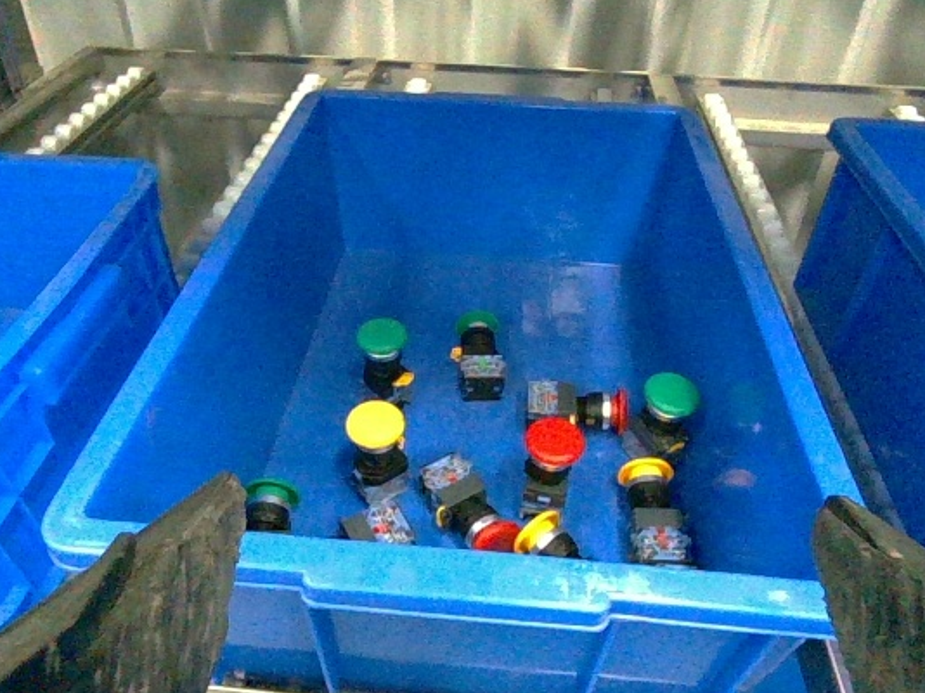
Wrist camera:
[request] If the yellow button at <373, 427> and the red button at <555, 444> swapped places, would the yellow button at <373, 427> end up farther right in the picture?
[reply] yes
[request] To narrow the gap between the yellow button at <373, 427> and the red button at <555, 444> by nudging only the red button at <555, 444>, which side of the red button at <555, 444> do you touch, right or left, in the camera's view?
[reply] right
